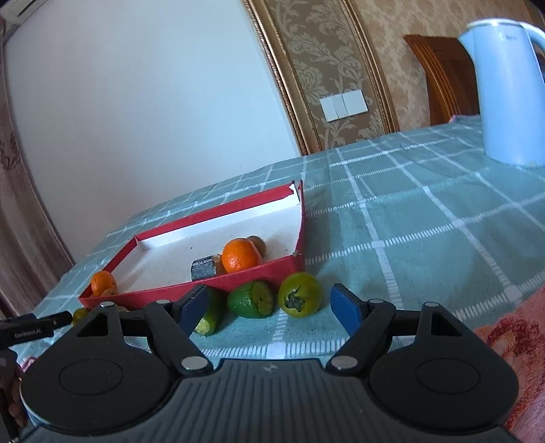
Q: Looking at the green tomato seen at (299, 292), how wide is it in cm? Answer in JSON.
A: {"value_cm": 3.2}
